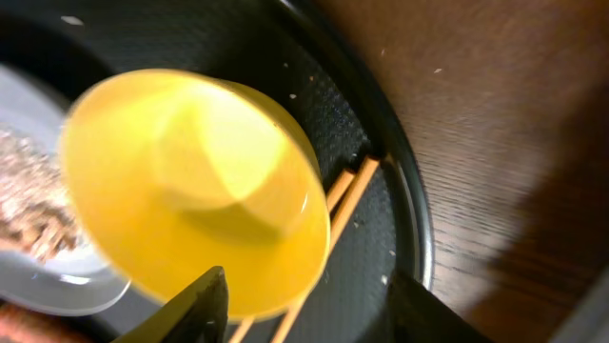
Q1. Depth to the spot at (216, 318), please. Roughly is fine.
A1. 0.09 metres

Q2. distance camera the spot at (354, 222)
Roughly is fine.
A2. 0.17 metres

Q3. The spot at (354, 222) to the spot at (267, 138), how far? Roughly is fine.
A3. 0.07 metres

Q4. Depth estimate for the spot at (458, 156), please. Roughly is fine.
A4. 0.15 metres

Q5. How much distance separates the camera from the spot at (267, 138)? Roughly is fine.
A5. 0.16 metres

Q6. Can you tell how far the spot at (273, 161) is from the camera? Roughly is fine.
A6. 0.16 metres

